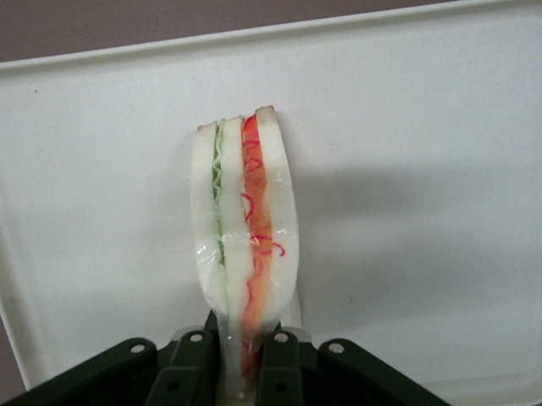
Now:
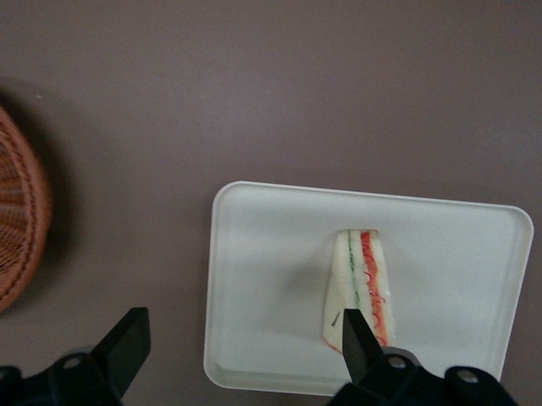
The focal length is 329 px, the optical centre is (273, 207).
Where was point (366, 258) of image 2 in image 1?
[248, 166]
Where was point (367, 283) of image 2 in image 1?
[247, 218]
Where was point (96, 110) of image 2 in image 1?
out of view
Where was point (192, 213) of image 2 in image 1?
out of view
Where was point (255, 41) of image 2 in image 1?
out of view
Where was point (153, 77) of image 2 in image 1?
out of view
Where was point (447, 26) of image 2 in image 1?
out of view
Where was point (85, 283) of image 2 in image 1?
out of view
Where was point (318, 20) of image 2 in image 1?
out of view
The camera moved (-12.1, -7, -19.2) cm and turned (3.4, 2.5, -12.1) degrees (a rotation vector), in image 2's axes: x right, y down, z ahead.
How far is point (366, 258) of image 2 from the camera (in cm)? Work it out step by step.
Same point in image 1: (248, 166)
Lens distortion: small
With the camera's turn undone = (248, 166) rotated by (-3.4, -2.5, 12.1) degrees = (241, 180)
Parallax in x = 241 - 366 = -125 px
Pixels from centre = 241 - 273 = -32 px
Depth = (focal length * move right - pixels from centre * move ahead) / parallax = (329 * (-12.1) - (-32) * (-19.2)) / (-125) = (-3980.9 - 614.4) / (-125) = -4595.3 / (-125) = 36.8 cm
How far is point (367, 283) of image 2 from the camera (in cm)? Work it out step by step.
Same point in image 1: (247, 218)
Lens distortion: small
With the camera's turn undone = (247, 218) rotated by (-3.4, -2.5, 12.1) degrees = (229, 230)
Parallax in x = 229 - 367 = -138 px
Pixels from centre = 229 - 273 = -44 px
Depth = (focal length * move right - pixels from centre * move ahead) / parallax = (329 * (-12.1) - (-44) * (-19.2)) / (-138) = (-3980.9 - 844.8) / (-138) = -4825.7 / (-138) = 35.0 cm
